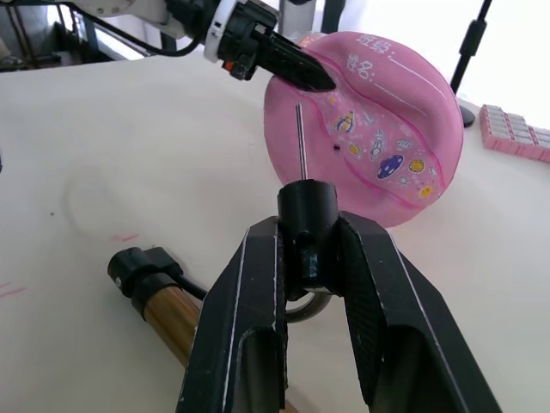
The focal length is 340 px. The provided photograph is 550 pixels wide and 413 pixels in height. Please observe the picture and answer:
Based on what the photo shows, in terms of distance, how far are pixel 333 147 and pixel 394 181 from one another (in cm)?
5.3

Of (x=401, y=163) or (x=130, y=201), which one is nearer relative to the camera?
(x=401, y=163)

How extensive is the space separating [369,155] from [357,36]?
0.094 m

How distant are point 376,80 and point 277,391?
0.780 ft

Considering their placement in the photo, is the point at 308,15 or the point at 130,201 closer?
the point at 130,201

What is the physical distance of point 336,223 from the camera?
0.092 m

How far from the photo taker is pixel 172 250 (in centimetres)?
27.2

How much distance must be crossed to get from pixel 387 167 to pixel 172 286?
0.560 feet

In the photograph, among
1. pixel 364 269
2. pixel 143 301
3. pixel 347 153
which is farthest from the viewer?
pixel 347 153

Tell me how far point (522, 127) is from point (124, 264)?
0.608 metres

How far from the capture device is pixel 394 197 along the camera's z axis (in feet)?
0.797

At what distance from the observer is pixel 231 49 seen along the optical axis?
25.6 centimetres

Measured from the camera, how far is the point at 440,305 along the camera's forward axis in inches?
2.47

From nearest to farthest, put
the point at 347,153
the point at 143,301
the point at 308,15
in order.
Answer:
the point at 143,301 → the point at 347,153 → the point at 308,15

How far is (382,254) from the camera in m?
0.072

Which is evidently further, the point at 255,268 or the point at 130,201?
the point at 130,201

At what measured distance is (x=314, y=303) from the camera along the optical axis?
4.50 inches

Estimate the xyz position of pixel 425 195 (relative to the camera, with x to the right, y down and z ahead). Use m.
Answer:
(0.107, -0.006, 0.238)

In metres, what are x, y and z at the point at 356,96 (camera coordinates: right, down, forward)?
(0.063, -0.084, 0.261)

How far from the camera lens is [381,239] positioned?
7.7 cm

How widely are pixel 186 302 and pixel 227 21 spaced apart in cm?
20.0

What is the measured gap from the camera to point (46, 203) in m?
0.305

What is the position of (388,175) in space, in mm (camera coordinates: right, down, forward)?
(84, -22, 247)
